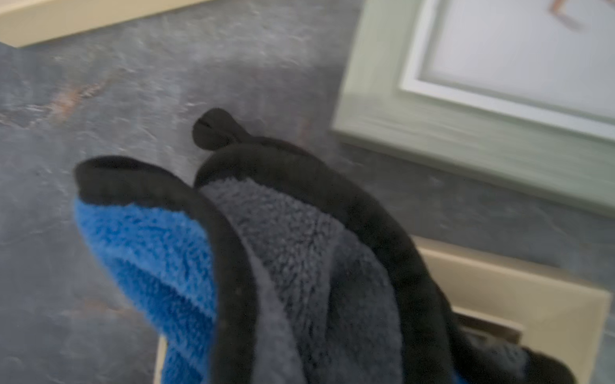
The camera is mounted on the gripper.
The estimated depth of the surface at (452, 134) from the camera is 9 cm.
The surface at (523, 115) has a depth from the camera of 9 cm.
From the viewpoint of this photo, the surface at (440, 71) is 10 cm away.
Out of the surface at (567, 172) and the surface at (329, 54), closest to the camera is the surface at (567, 172).
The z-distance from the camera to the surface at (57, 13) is 11 cm.
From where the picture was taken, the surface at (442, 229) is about 10 cm away.
